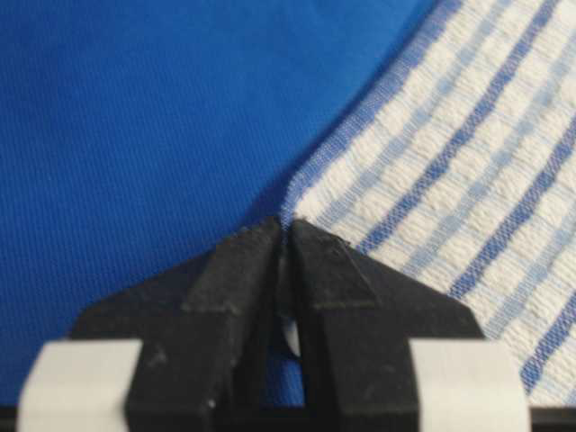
So which is further, the towel at (468, 162) or the surface at (199, 319)? Answer in a sentence. Of the pair the towel at (468, 162) and the surface at (199, 319), the one farther out is the towel at (468, 162).
How far off is the surface at (462, 124) from whoever took this picture? Answer in a sentence. The surface at (462, 124) appears at a camera distance of 19cm.
Does the surface at (99, 326) appear deeper in the image than the surface at (203, 80)? No
How far does the camera sit from the surface at (319, 280)? Answer in a sentence. Along the camera's viewing axis, the surface at (319, 280) is 11cm out.
Distance of the surface at (477, 385) from camera < 3cm? No
From this vantage point, how far off is the surface at (415, 311)? Answer in a sentence. Looking through the camera, the surface at (415, 311) is about 9cm away.
